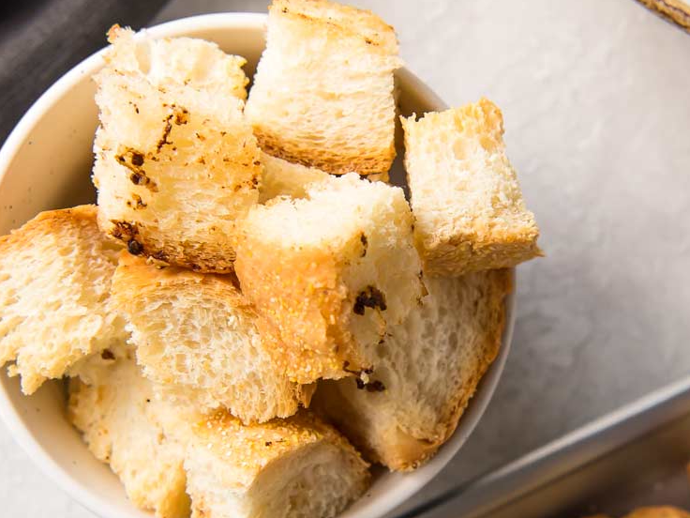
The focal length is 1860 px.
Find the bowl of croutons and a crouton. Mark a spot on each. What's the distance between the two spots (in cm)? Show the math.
Bowl of croutons: pixel (245, 280), depth: about 34.0 cm
Crouton: pixel (174, 148), depth: about 33.5 cm
Offset in the image plane: about 2.7 cm
Depth offset = 34.0 - 33.5 = 0.5 cm
Distance = sqrt(offset in the image plane^2 + depth offset^2) = sqrt(2.7^2 + 0.5^2) = 2.7 cm
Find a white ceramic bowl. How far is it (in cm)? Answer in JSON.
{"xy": [67, 182], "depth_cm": 37.6}
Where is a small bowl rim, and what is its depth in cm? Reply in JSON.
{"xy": [123, 508], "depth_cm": 36.2}
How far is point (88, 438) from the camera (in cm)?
37.3
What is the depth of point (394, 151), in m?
0.362
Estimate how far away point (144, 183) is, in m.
0.335
